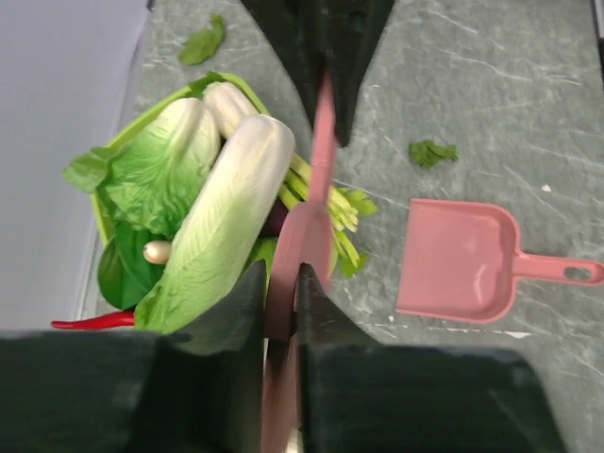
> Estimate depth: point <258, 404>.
4.2 inches
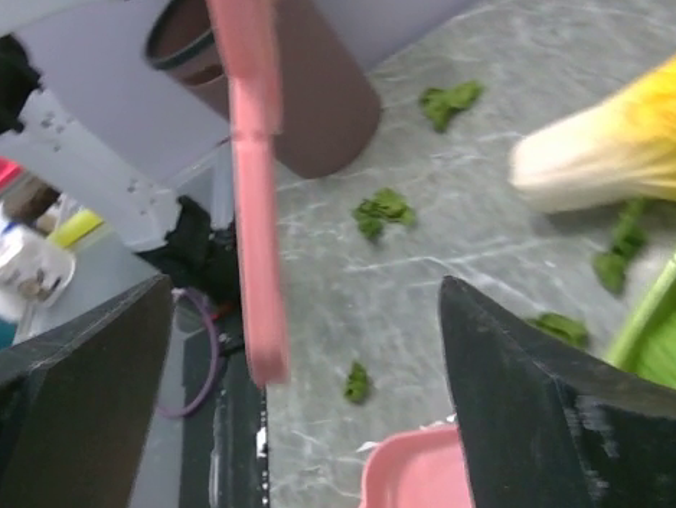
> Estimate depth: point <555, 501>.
3.0 inches
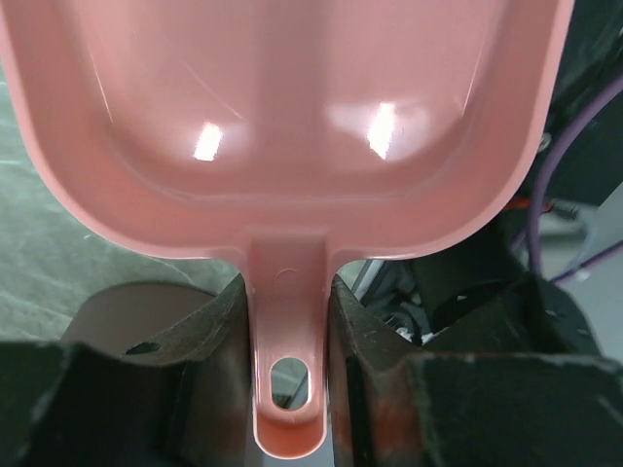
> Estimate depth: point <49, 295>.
11.5 inches
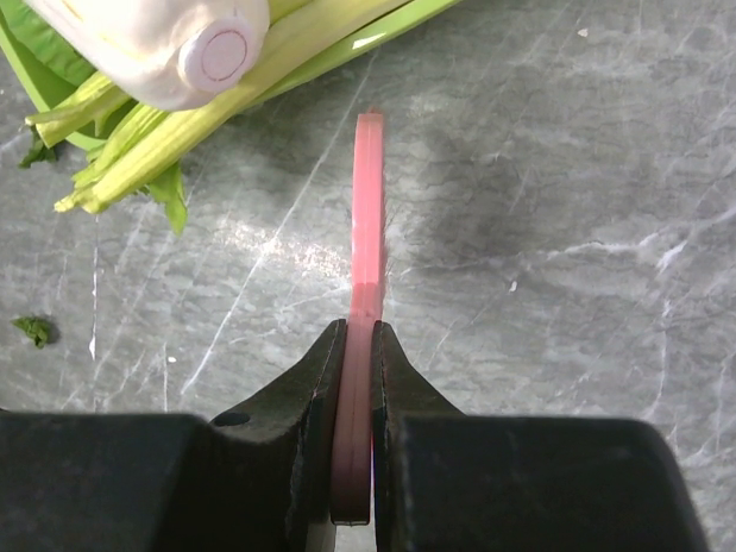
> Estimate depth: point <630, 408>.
11.8 inches
